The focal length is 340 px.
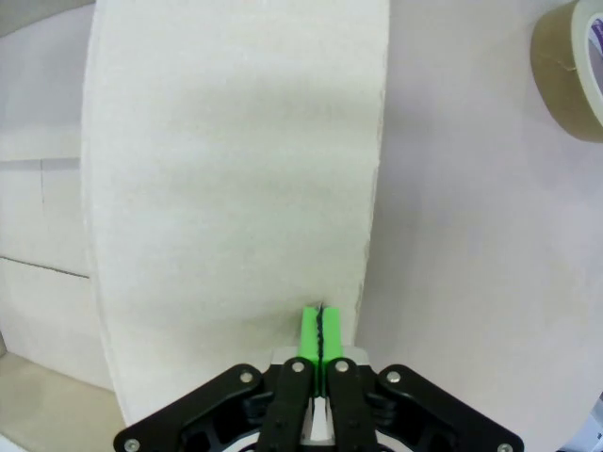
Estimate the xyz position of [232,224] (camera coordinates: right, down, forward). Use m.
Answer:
(-0.028, -0.004, 0.128)

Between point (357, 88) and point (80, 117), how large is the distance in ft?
0.676

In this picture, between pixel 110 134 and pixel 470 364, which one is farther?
pixel 470 364

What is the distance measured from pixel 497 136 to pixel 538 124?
40mm

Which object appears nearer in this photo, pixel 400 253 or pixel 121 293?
pixel 121 293

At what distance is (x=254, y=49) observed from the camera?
111 mm

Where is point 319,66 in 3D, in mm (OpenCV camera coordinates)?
(6, -64, 116)

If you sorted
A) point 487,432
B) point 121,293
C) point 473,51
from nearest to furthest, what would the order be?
point 487,432 → point 121,293 → point 473,51

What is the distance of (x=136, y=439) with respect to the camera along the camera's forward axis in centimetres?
7.2

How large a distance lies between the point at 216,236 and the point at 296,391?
0.215 feet

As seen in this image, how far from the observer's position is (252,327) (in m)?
0.141

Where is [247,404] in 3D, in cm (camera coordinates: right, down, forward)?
(-1.8, 5.4, 9.7)

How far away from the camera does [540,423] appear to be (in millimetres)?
271

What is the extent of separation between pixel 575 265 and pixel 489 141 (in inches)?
5.51

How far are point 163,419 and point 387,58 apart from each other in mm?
219

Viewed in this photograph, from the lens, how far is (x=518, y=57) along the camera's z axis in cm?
18.2

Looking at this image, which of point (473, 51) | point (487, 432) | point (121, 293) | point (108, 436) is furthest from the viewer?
point (108, 436)

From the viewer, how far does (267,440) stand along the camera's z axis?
74 mm

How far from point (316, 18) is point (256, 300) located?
0.116 meters

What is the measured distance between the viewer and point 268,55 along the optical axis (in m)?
0.112

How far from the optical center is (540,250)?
219mm

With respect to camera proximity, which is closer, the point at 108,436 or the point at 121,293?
the point at 121,293

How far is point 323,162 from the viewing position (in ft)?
0.415
